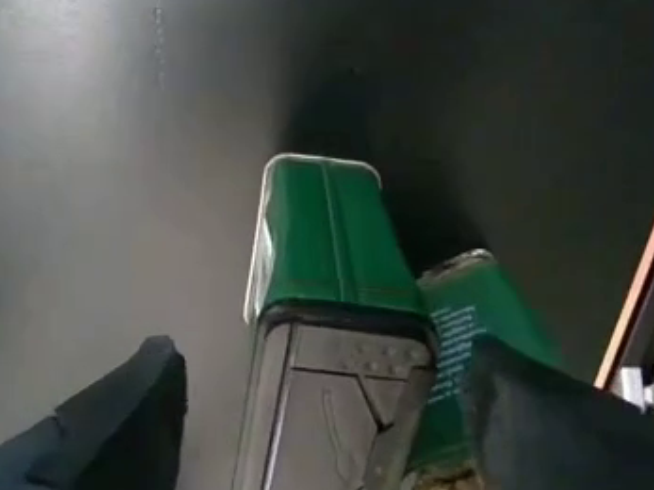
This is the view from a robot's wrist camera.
The green tin at column 321, row 360 lies at roughly 4 inches from the camera.
Along the optical axis, the point at column 16, row 244 is offset behind the point at column 417, row 298 by 3 inches.
Of the point at column 225, row 81 and the point at column 594, row 215, nearest the camera position is the point at column 225, row 81.
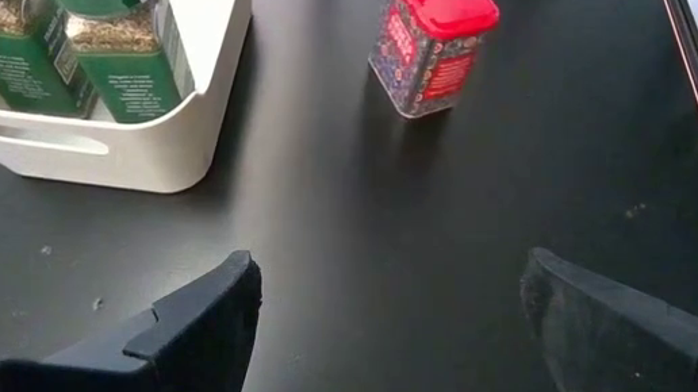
The box at column 434, row 31 lies at roughly 9 inches from the camera.
